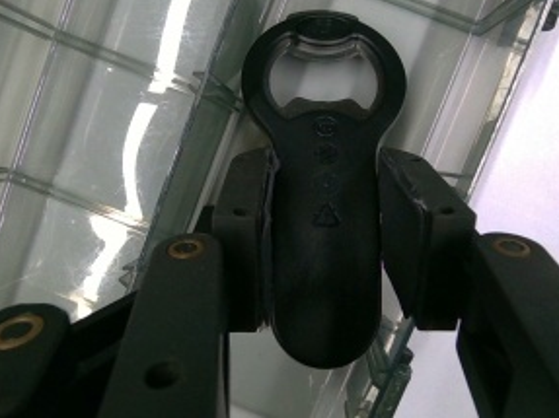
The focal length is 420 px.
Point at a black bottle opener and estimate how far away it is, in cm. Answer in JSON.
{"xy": [324, 310], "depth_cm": 9.3}
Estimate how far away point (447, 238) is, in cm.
7.4
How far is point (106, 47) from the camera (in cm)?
13.5
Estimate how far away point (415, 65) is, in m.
0.132
